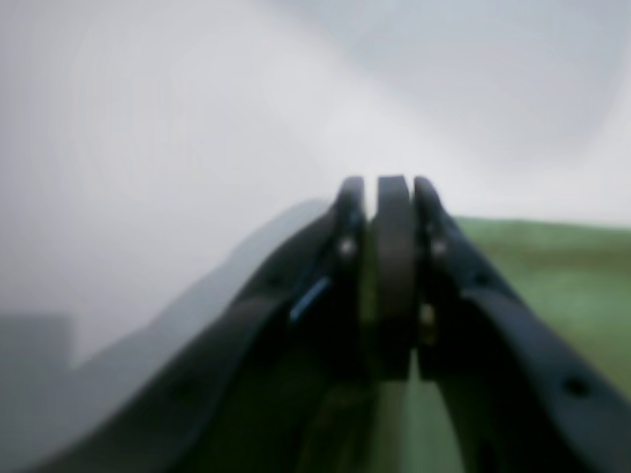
depth at the spot at pixel <96, 119> (inches) ... 4.9
depth at the spot at pixel <41, 448> (inches) ... 4.7
depth at the spot at pixel <385, 213> (inches) ... 4.1
